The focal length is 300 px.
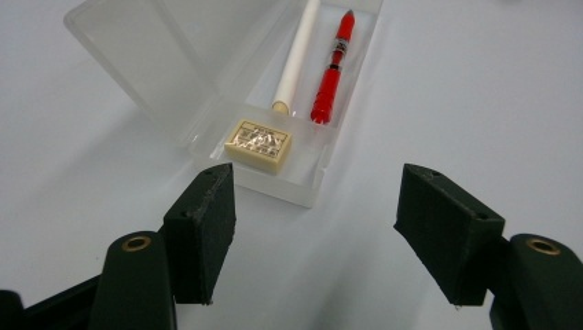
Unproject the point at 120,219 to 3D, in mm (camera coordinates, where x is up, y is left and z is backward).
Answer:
(-29, 90, -157)

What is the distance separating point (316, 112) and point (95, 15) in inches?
4.56

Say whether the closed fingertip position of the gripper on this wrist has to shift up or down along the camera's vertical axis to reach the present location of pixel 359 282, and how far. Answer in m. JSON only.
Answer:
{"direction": "down", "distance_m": 0.048}

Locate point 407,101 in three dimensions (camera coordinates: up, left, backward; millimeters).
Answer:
(45, -82, -210)

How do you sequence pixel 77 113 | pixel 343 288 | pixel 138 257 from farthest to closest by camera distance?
pixel 77 113, pixel 343 288, pixel 138 257

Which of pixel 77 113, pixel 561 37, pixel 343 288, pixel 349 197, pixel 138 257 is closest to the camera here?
pixel 138 257

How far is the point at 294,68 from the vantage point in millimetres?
211

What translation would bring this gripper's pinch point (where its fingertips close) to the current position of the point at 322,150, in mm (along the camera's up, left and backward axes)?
(17, -9, -70)

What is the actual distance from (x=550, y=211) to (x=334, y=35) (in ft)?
0.64

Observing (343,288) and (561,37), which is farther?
(561,37)

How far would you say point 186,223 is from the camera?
6.7 centimetres

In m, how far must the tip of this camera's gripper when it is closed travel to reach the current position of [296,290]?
0.06

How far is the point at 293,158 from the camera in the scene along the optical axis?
0.592 ft

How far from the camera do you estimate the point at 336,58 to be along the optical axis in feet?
0.70

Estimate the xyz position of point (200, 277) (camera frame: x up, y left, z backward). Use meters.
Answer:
(-0.026, 0.022, -0.071)

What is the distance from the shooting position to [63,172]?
0.17m

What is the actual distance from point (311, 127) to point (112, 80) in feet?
0.49

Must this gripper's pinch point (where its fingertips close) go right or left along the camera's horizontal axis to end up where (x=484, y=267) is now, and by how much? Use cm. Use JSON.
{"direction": "right", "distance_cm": 3.7}

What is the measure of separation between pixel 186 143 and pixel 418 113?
152 mm

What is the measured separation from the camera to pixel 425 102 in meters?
0.21

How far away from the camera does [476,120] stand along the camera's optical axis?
0.20 metres

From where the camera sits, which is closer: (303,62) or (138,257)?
(138,257)

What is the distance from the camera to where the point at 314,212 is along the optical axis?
161 millimetres

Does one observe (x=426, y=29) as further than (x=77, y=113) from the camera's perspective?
Yes

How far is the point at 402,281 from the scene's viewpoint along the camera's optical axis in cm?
14.1

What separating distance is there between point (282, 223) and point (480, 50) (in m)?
0.22

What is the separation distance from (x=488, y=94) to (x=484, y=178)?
0.08 metres
